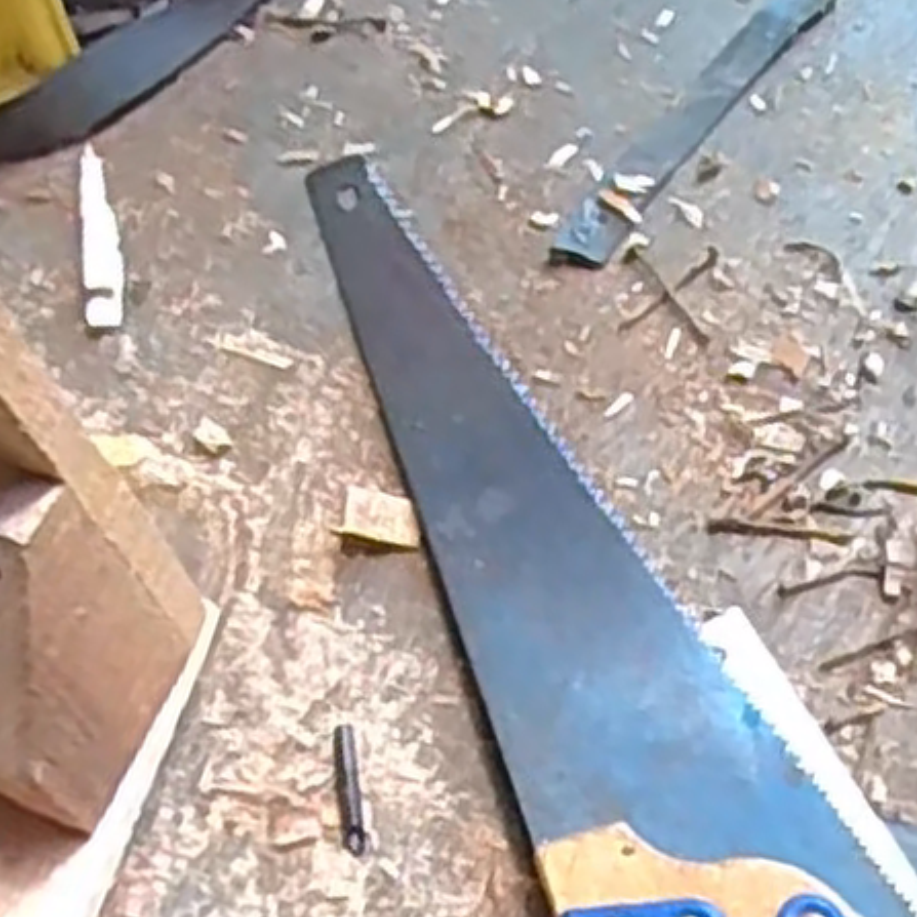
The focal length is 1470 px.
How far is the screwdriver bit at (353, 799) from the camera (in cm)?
57.4
